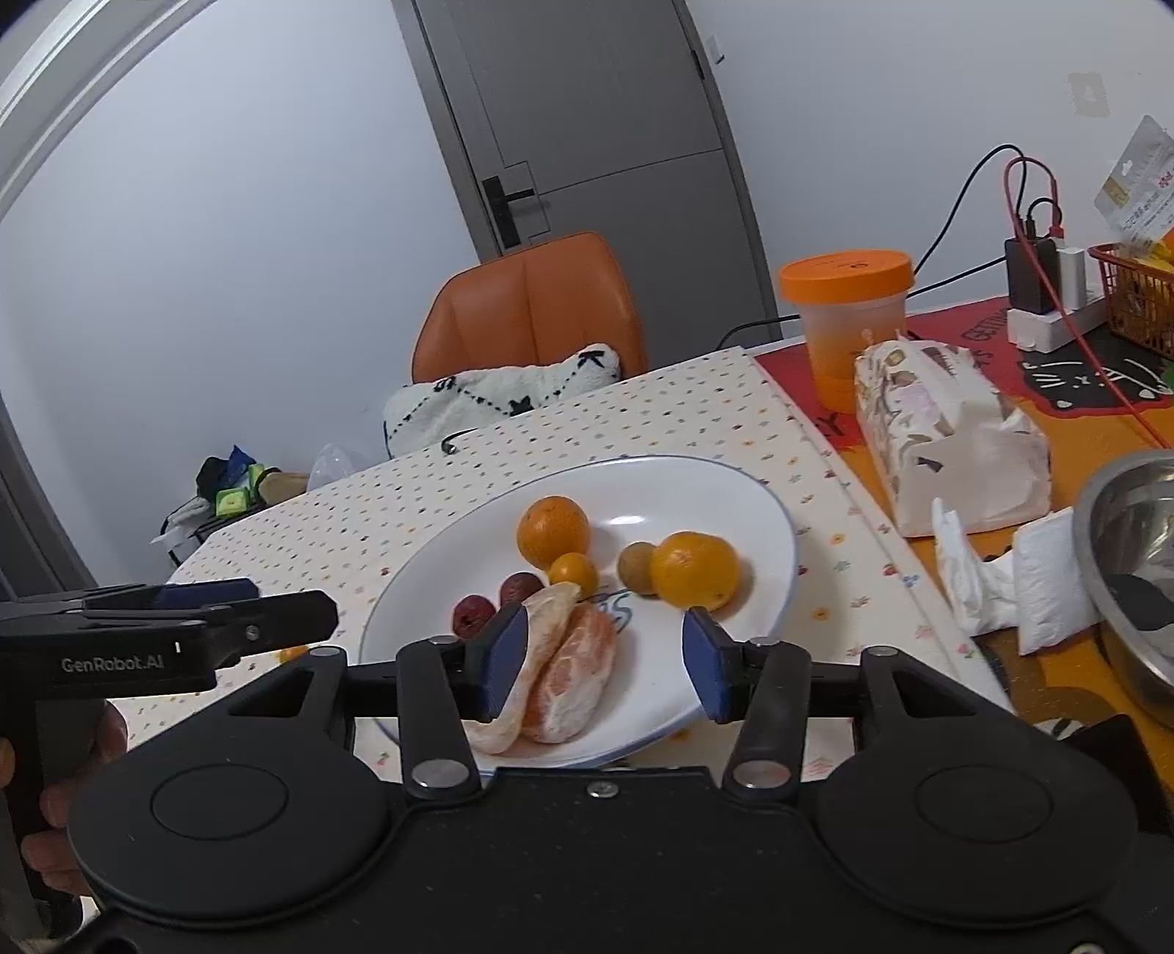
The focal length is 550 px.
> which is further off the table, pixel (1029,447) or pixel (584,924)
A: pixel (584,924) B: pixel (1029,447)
A
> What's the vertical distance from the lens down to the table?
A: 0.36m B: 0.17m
B
